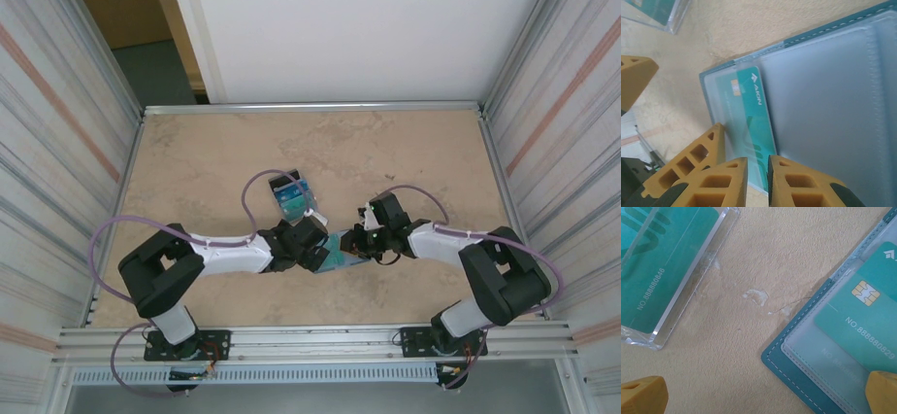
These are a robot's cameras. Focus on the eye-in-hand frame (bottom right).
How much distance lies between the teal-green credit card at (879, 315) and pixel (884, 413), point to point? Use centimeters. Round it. 4
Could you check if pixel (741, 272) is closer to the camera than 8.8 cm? No
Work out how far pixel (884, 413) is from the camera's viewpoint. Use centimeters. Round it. 8
